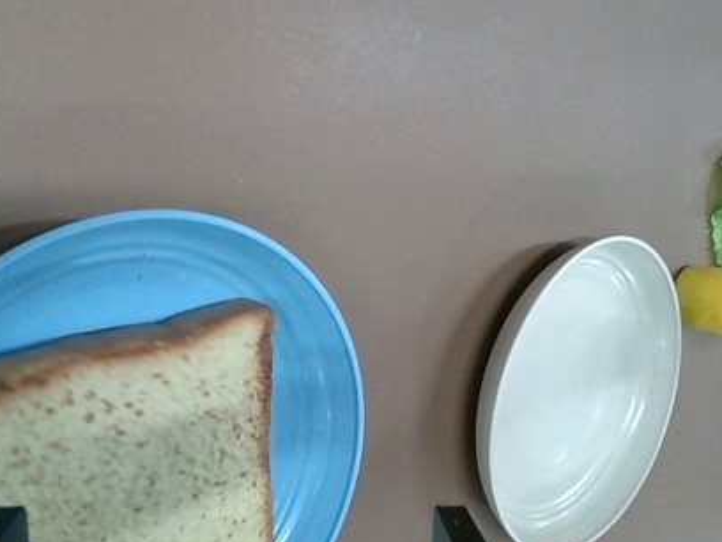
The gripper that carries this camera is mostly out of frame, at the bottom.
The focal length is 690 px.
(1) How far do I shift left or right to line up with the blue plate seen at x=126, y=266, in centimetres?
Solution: left by 4 centimetres
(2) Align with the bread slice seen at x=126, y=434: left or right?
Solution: left
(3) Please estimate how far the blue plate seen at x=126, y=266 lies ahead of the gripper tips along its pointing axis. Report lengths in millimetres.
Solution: 89 millimetres
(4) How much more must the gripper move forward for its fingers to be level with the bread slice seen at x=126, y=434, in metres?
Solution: 0.07 metres
